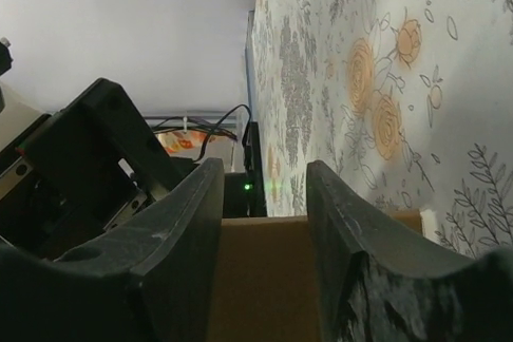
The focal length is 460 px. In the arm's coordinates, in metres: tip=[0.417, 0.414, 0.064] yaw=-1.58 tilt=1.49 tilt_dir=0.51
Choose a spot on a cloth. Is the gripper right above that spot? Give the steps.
Cloth: pixel (481, 43)
Where the gripper would land: (428, 162)
Offset right in the image ≈ 0.037 m
Offset up in the image ≈ 0.031 m
Image right, in the arm's axes = (cos(yaw), sin(yaw)) = (cos(-1.58), sin(-1.58)) = (-0.009, -1.000)
Image up, in the arm's axes = (-sin(yaw), cos(yaw)) = (1.000, -0.009)
Move = offset right * image right + offset up * image up = 0.037 * (-0.009, -1.000) + 0.031 * (1.000, -0.009) = (0.031, -0.037) m
Goal = tip + move = (0.417, 0.414) + (0.031, -0.037) = (0.448, 0.377) m
Length of the move = sqrt(0.031^2 + (-0.037)^2) = 0.048 m
Lined up (within 0.02 m)? 0.048 >= 0.02, so no
